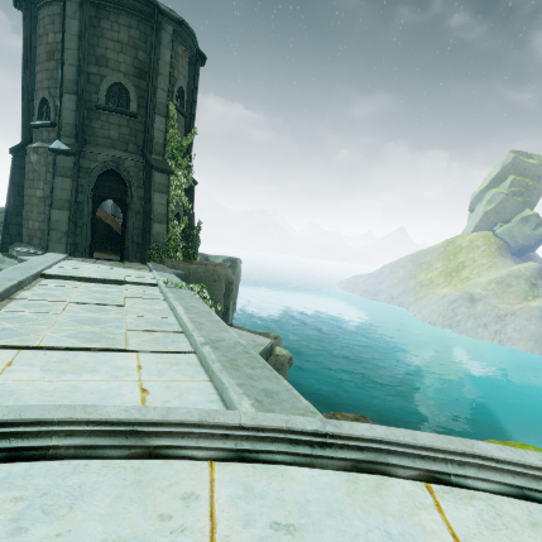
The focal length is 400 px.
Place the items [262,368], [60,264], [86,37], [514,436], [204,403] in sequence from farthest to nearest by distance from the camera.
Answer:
[514,436]
[86,37]
[60,264]
[262,368]
[204,403]

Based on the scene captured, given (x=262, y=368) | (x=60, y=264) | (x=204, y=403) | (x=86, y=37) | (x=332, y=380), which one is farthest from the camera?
(x=332, y=380)

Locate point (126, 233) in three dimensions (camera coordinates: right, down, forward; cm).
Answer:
(-590, -146, 1679)

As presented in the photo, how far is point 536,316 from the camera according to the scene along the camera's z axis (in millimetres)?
37991

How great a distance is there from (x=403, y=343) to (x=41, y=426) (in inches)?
1814

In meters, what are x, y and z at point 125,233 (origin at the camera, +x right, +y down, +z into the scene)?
(-5.94, -1.46, 16.77)

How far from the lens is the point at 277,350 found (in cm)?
2150

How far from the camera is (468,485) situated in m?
2.64

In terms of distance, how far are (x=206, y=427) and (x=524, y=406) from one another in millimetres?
35409

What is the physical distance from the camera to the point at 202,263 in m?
16.5

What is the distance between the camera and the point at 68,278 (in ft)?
33.5

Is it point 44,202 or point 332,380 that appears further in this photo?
point 332,380

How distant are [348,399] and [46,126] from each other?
31364 mm

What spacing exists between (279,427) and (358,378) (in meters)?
38.3

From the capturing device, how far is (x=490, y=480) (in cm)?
268

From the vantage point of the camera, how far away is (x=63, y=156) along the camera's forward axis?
1555 centimetres

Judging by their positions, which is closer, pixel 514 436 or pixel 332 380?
pixel 514 436

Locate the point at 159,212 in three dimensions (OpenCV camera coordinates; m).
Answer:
(-4.55, -2.28, 16.88)

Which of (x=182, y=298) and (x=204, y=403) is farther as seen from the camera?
(x=182, y=298)

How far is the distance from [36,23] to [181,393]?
62.2 ft

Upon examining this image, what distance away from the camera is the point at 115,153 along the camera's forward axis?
16.3m

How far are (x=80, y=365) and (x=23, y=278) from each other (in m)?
5.12

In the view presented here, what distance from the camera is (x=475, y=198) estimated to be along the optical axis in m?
68.5
